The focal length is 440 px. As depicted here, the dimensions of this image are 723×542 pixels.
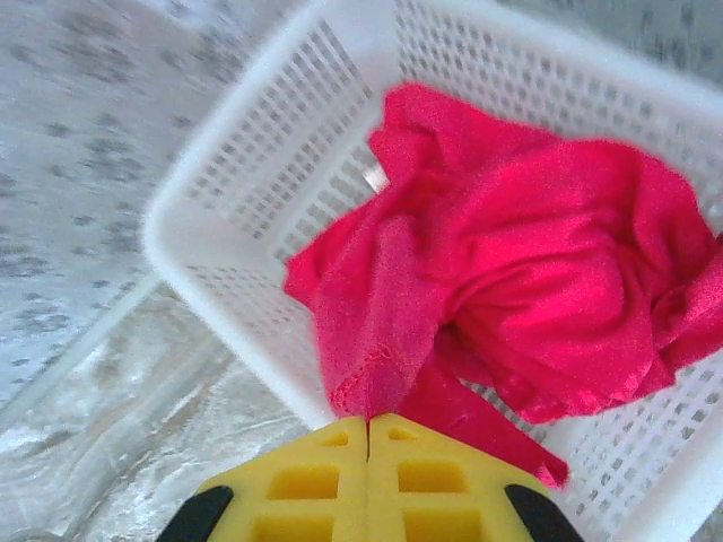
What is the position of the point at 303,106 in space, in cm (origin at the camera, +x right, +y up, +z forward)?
(-4.7, 12.9, 34.4)

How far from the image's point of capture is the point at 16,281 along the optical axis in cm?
36.1

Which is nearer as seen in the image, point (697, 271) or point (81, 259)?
point (697, 271)

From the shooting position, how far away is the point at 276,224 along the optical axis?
38.2 cm

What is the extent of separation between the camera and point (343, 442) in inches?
3.16

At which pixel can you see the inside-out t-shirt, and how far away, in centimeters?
(531, 271), 23.2 centimeters

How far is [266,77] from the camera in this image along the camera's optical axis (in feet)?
1.024

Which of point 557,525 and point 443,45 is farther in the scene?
point 443,45

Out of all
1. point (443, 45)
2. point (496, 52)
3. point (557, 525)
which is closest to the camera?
point (557, 525)

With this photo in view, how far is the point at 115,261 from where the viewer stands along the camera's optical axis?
1.362 feet

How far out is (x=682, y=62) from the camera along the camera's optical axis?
0.349 meters

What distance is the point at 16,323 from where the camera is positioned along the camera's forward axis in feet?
1.290

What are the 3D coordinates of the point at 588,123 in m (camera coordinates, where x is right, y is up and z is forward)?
(0.135, 0.089, 0.263)

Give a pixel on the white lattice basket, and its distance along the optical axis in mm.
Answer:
(203, 226), 333 mm

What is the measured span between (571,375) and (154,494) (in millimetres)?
350

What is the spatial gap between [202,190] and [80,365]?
0.792ft

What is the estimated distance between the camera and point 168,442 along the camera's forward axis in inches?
14.98

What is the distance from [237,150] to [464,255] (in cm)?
18.9

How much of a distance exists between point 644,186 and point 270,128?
25.2 cm
